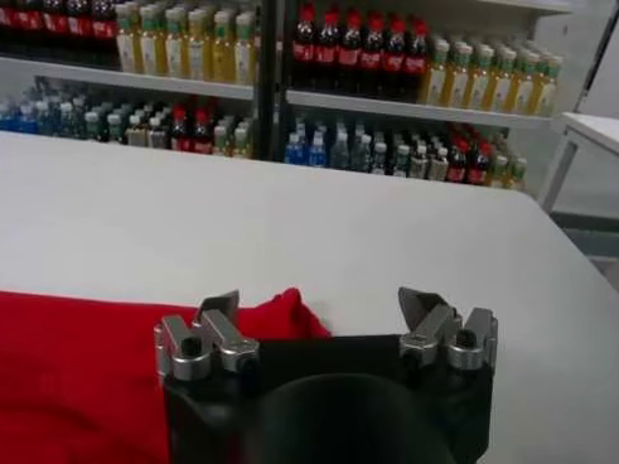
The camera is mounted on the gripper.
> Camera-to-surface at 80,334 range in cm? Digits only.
31.9
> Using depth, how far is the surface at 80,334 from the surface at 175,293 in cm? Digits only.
7.8
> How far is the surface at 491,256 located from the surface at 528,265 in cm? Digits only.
4.2
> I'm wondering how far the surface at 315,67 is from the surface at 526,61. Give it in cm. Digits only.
65.8
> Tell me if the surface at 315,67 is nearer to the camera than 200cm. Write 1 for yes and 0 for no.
1
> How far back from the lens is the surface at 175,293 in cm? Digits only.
36.7
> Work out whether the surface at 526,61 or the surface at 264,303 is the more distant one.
surface at 526,61
